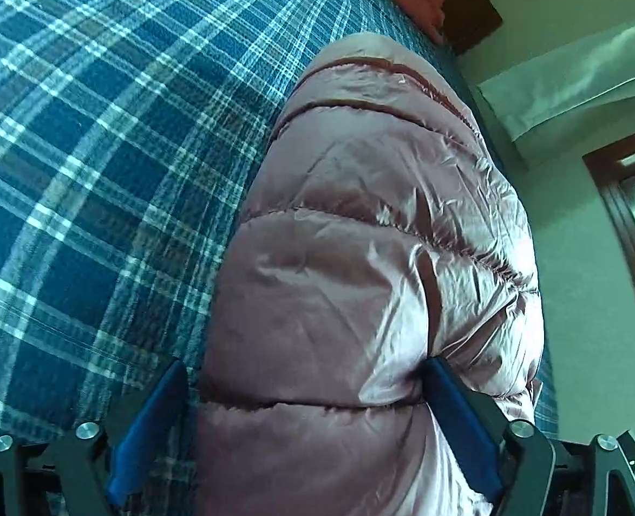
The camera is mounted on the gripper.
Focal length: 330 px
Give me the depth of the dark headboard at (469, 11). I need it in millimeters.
I'd estimate 1211 mm.
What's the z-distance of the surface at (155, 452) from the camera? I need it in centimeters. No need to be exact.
8 cm.
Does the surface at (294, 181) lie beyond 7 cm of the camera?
Yes.
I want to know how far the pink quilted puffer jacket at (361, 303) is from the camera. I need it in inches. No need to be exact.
Roughly 4 in from the viewpoint.
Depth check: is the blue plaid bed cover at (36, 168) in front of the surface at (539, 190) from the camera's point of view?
Yes.
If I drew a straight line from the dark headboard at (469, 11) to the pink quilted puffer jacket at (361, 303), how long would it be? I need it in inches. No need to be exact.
It comes to 73 in.
